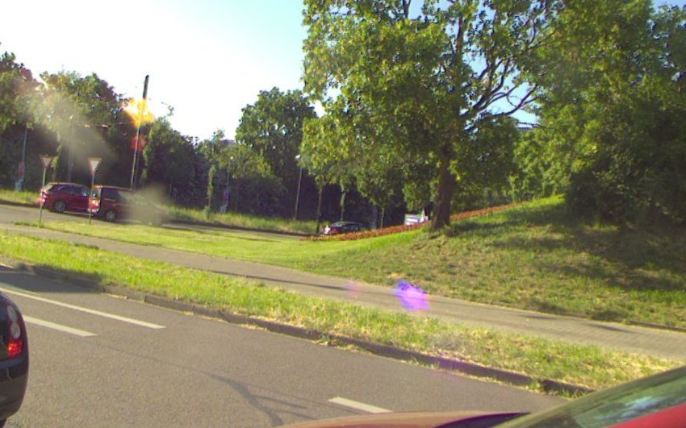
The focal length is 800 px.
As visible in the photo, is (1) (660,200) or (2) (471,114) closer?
(1) (660,200)

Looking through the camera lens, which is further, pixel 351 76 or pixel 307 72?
pixel 307 72

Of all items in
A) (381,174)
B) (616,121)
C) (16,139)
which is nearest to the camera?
(616,121)

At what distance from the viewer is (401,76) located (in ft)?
65.5

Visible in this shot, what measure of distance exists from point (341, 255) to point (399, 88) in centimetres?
701

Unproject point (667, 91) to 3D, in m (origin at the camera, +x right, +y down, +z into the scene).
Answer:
(7.83, -2.87, 20.68)

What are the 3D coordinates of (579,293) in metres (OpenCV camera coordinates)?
(5.11, 1.69, 18.30)

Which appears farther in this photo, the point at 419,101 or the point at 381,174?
the point at 381,174

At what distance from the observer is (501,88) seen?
962 inches

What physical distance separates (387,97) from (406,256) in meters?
5.18

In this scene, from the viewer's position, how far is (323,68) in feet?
72.3

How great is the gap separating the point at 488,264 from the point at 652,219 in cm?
438

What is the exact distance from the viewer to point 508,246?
22.1m

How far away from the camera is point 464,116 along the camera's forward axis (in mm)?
22696

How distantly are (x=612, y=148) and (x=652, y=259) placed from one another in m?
3.69

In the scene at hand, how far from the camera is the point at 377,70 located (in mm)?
20466

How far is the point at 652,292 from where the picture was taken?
17.8m

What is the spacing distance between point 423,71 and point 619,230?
6.44 meters

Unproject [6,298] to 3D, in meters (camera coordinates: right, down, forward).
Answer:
(-1.92, 0.47, 4.33)

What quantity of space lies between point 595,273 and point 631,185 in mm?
3588

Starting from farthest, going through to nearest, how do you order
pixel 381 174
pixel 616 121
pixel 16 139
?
pixel 16 139
pixel 381 174
pixel 616 121

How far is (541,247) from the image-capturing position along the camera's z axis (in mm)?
21377

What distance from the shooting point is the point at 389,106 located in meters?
22.7
